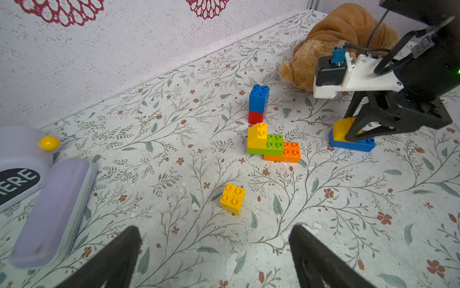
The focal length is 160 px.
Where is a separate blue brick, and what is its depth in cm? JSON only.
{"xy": [261, 91], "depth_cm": 30.7}
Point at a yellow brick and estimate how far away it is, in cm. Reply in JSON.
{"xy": [233, 193], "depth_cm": 24.8}
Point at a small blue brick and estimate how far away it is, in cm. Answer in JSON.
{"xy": [365, 145], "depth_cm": 28.5}
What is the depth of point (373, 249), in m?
0.221
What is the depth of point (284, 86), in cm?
42.1
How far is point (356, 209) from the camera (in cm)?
24.9
